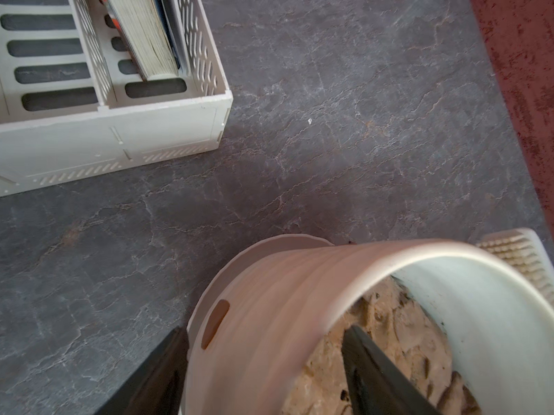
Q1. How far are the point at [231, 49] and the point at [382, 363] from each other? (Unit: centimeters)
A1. 30.9 centimeters

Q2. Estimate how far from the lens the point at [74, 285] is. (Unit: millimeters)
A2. 184 millimeters

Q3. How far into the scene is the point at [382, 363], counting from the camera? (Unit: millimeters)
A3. 73 millimeters

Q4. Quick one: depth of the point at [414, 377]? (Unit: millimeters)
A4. 165 millimeters

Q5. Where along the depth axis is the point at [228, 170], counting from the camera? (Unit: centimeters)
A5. 24.9 centimeters

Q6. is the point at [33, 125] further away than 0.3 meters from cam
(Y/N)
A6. N

